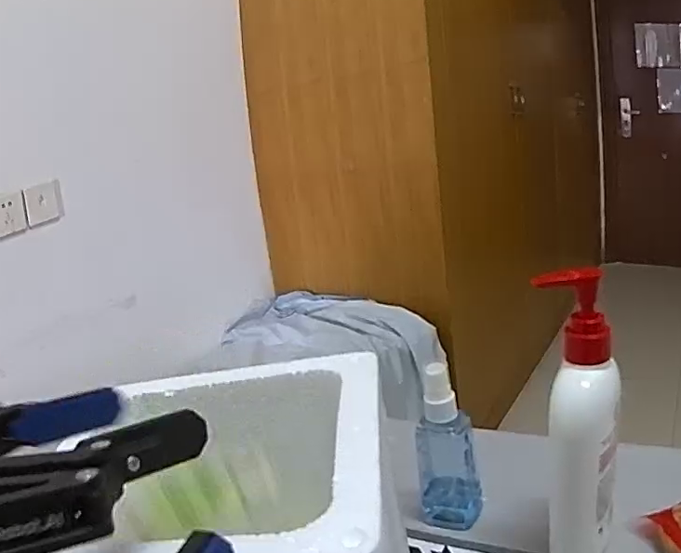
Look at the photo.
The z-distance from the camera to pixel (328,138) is 1.552 m.
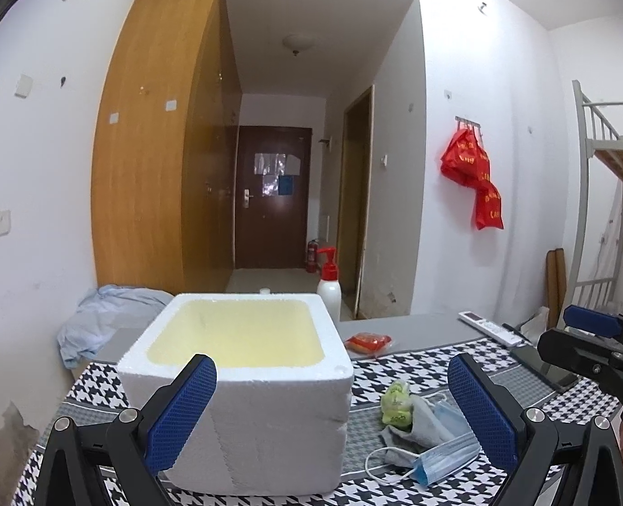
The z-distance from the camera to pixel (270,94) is 3.576 m.
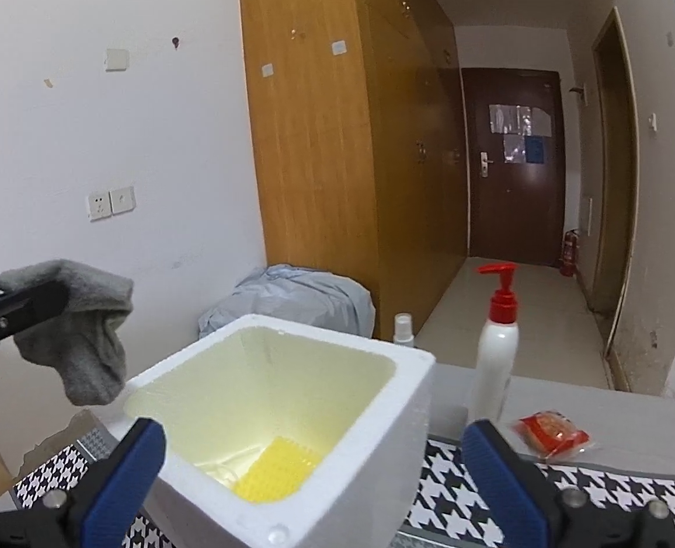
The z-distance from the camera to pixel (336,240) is 1.550 m.
